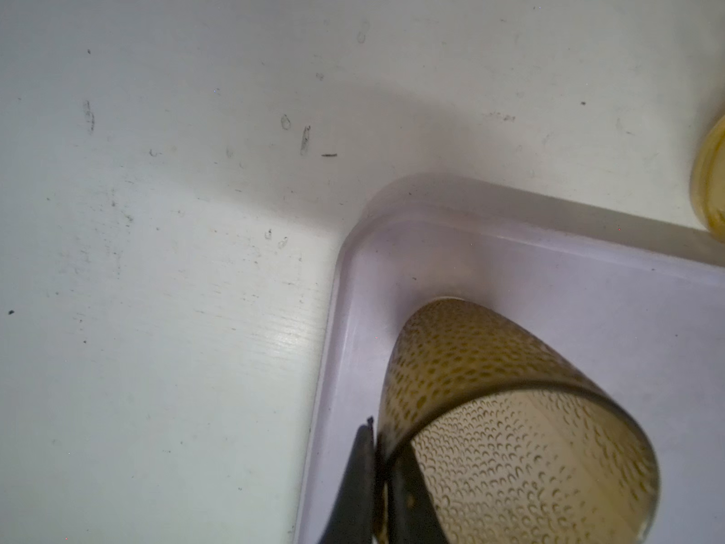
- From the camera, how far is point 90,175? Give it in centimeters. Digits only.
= 14.9
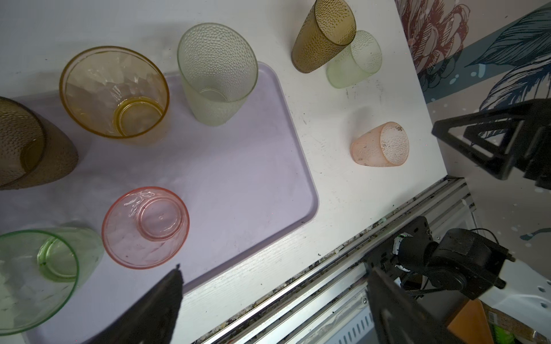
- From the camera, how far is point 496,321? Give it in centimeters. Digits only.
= 46.5
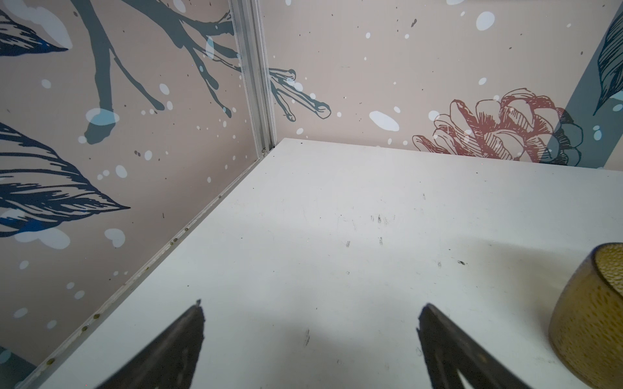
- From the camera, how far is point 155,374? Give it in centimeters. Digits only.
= 6.6
